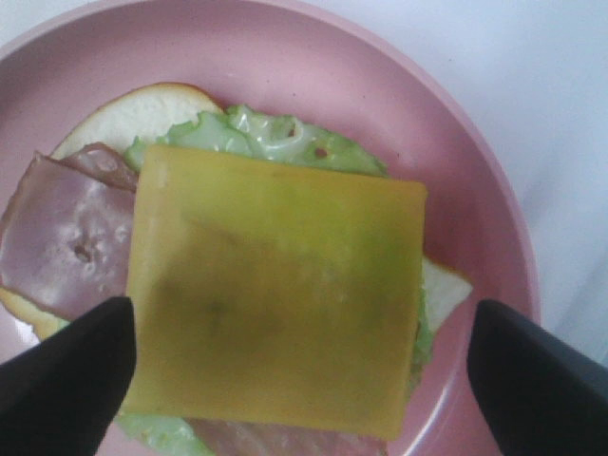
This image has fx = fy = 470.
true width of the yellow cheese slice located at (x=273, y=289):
0.084 m
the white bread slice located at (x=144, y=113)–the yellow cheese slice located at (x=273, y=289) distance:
0.067 m
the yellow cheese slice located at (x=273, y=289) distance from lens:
0.137 m
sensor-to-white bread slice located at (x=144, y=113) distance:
0.147 m
